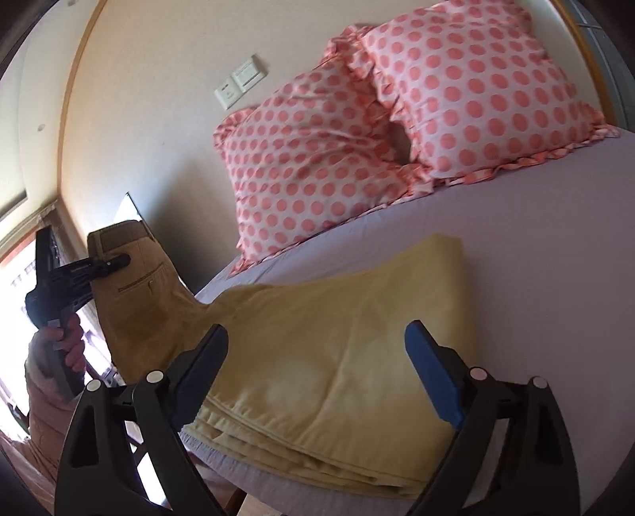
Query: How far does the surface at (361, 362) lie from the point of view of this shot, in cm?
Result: 16.5 cm
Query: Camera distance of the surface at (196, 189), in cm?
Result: 83.5 cm
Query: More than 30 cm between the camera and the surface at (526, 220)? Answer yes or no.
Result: no
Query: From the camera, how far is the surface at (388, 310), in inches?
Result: 7.2 in
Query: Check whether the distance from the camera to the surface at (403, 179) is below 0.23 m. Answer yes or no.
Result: no
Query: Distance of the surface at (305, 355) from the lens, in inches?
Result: 7.9 in
